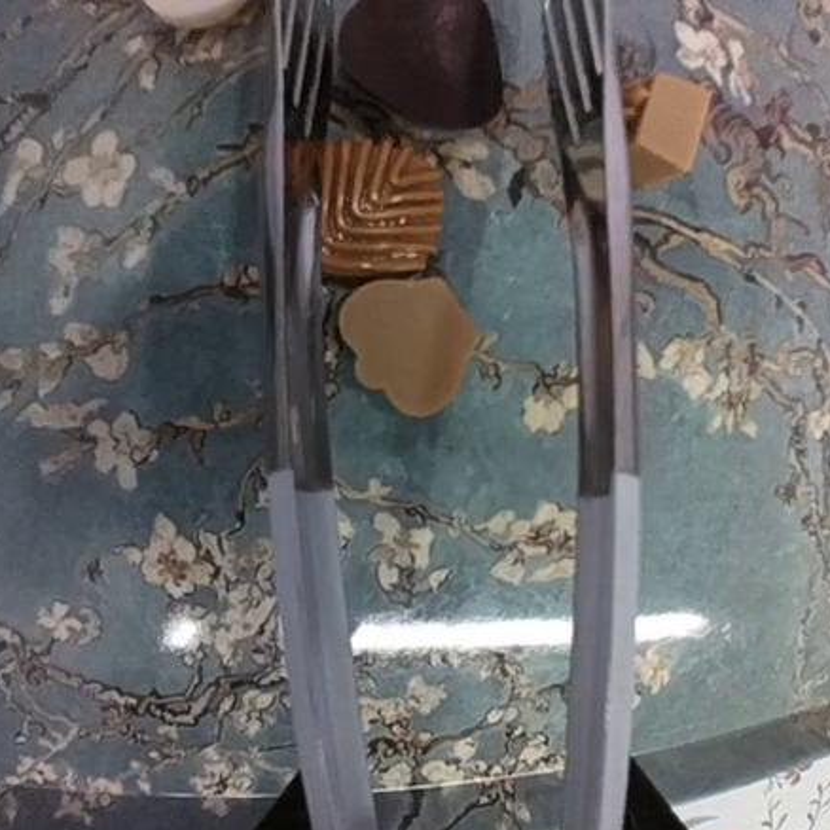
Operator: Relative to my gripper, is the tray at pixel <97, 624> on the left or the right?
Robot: Left.
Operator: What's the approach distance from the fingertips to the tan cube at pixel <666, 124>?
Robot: 7.1 cm.
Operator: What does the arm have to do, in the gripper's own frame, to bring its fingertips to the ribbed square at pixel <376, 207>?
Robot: Left by 1.7 cm, then up by 7.8 cm, then forward by 5.9 cm.
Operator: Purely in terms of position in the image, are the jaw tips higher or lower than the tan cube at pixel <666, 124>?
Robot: Lower.
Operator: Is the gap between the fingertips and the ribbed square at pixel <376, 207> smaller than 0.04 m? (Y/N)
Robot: N.
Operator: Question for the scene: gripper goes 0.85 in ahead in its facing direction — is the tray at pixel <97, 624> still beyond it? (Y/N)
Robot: Y.
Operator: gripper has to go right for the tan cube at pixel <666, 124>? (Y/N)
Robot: Y.
